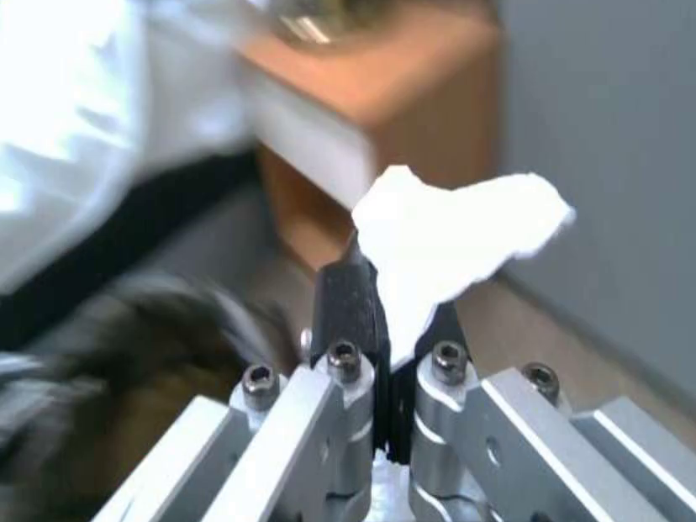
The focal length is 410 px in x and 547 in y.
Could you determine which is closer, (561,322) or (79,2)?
(79,2)

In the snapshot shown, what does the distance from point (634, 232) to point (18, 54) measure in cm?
92.0

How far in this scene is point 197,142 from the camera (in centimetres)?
78.3

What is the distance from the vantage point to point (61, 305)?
70.4cm

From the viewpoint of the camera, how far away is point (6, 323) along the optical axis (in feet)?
2.12

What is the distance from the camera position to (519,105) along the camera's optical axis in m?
0.71

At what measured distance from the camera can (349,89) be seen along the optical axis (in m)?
0.56

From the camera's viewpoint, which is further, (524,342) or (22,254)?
(524,342)

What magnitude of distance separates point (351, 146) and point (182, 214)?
42.7 cm

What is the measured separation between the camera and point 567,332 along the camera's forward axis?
32.05 inches

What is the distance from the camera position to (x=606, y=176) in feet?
2.16

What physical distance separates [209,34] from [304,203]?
1.349ft

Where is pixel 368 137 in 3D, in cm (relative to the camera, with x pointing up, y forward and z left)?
(12.8, 56.3, -2.8)

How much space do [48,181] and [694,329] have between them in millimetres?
1013

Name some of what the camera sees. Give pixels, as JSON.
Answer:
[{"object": "tissue", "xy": [449, 241]}]

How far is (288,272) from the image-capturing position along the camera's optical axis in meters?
1.04

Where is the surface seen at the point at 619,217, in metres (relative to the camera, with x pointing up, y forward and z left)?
(0.054, 0.674, -0.443)

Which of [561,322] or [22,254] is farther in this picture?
[561,322]
